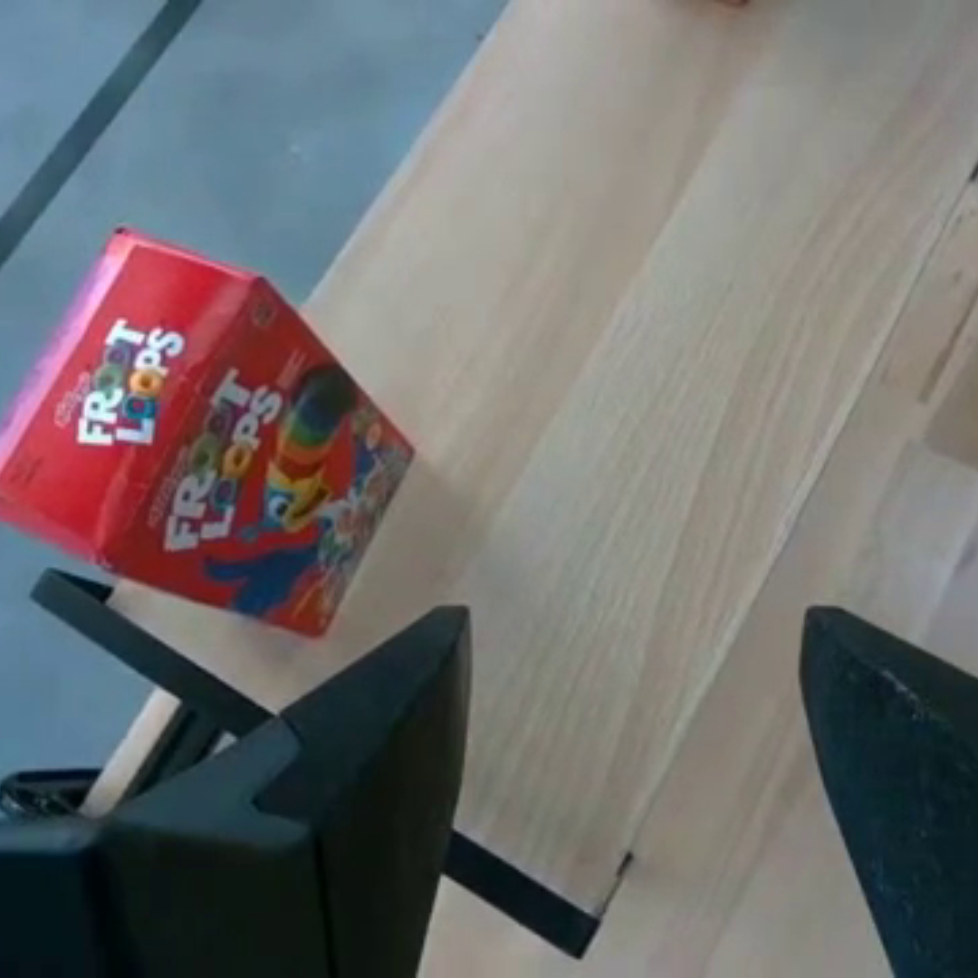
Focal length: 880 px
### The red box at (196,476) — how wide is it in reality, in inches?
Approx. 2.8 in.

